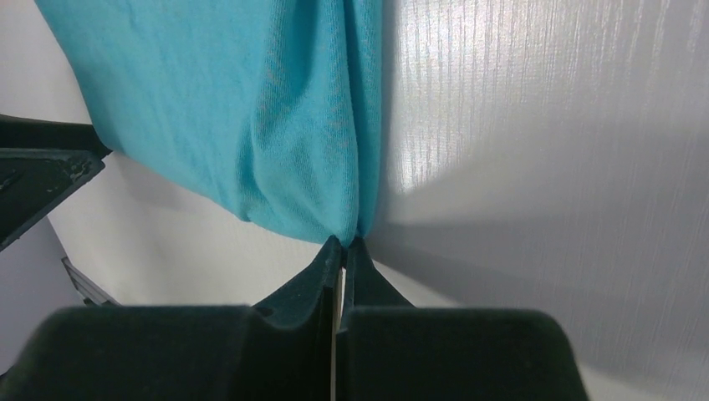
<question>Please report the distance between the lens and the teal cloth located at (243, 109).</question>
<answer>I'd estimate 5.7 inches.</answer>
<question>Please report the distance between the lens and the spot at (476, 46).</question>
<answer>I'd estimate 3.8 inches.</answer>
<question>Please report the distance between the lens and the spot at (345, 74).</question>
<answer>I'd estimate 4.4 inches.</answer>
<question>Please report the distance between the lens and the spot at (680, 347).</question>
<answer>I'd estimate 3.7 inches.</answer>
